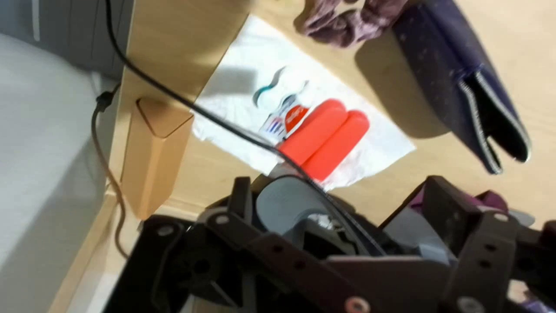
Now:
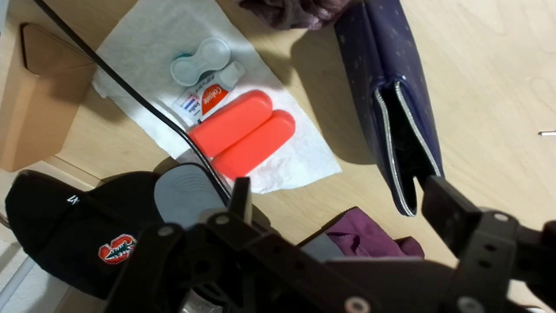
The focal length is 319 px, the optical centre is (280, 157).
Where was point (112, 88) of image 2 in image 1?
[209, 130]
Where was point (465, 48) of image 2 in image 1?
[513, 13]
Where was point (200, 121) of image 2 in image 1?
[284, 138]
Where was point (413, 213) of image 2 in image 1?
[501, 170]
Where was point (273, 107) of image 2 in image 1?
[346, 109]
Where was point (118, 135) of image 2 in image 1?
[216, 168]
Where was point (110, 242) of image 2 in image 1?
hidden
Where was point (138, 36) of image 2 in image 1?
[226, 84]
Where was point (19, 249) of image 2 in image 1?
hidden
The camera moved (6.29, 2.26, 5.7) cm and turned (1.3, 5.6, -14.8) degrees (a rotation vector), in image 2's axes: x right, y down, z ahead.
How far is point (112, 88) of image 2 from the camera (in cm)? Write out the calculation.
In image 1: (209, 130)
Lens distortion: small
Without the rotation = (209, 130) rotated by (-1.3, -5.6, 14.8) degrees = (185, 115)
Disparity in x = 185 − 112 = 73 px
Pixels from centre = 185 − 280 = -95 px
Depth = (focal length × move right − pixels from centre × move ahead) ÷ disparity = (319 × 6.29 − (-95) × 5.7) ÷ 73 = (2006.51 − (-541.5)) ÷ 73 = 2548.01 ÷ 73 = 34.9 cm
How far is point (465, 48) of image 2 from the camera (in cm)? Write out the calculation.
In image 1: (513, 13)
Lens distortion: small
Without the rotation = (513, 13) rotated by (-1.3, -5.6, 14.8) degrees = (492, 86)
Disparity in y = 86 − 48 = 38 px
Pixels from centre = 86 − 157 = -71 px
Depth = (focal length × move down − pixels from centre × move ahead) ÷ disparity = (319 × 2.26 − (-71) × 5.7) ÷ 38 = (720.94 − (-404.7)) ÷ 38 = 1125.64 ÷ 38 = 29.6 cm
